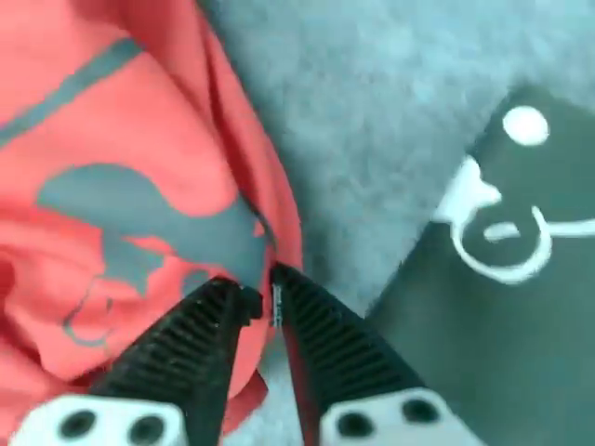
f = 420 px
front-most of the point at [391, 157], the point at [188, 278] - the point at [188, 278]
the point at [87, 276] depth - 13.9cm
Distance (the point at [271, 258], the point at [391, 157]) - 6.1cm
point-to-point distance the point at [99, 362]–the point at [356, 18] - 14.2cm
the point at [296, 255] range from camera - 14.6cm
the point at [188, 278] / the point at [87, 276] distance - 3.5cm
